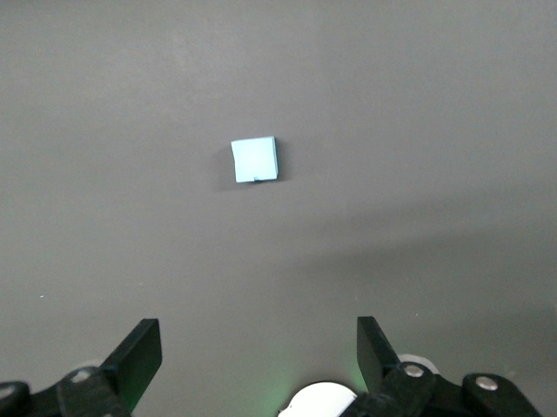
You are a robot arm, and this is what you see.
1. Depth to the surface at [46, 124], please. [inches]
Depth: 21.2 inches.
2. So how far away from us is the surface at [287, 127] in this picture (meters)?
The camera is 0.535 meters from the surface at [287, 127].
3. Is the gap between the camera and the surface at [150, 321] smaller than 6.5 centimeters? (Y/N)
N
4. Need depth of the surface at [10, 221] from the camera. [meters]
The camera is 0.579 meters from the surface at [10, 221].
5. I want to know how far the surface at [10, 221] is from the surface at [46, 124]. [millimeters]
That's roughly 187 millimeters.
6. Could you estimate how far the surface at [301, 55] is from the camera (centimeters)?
Roughly 50.9 centimeters from the viewpoint.
